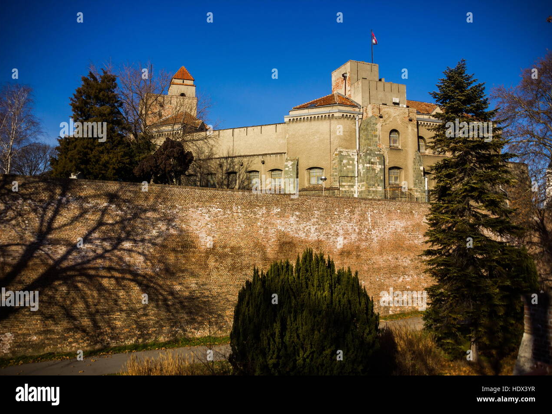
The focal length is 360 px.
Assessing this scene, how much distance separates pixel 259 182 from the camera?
3123 cm

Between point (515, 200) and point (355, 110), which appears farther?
point (355, 110)

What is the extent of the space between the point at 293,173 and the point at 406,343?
1793 cm

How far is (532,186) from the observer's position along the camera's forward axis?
19.9 meters

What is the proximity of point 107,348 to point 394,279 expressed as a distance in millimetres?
14337

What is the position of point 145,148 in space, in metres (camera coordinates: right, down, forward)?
(-9.42, -4.24, 26.11)

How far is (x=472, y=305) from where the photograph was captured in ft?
42.9

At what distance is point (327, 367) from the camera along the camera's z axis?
31.3 feet

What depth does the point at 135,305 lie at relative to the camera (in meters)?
14.0

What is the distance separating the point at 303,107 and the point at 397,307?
17742 millimetres

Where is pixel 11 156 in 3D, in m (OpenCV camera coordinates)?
(-17.18, -3.25, 23.48)

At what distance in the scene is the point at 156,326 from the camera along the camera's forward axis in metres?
14.3

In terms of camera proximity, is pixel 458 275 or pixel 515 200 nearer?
pixel 458 275

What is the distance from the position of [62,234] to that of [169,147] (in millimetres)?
9985

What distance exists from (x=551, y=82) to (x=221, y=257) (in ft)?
68.6

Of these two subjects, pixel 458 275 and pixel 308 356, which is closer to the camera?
pixel 308 356

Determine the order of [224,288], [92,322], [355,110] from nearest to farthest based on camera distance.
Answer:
[92,322], [224,288], [355,110]

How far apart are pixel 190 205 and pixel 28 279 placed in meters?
6.31

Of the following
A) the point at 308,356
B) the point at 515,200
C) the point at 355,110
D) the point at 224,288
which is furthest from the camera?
the point at 355,110

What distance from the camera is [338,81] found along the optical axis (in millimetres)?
34793

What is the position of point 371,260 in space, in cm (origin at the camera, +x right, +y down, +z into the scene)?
(505, 286, 1920)

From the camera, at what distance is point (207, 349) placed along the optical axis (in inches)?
544

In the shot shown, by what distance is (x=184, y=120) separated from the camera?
32.7 metres
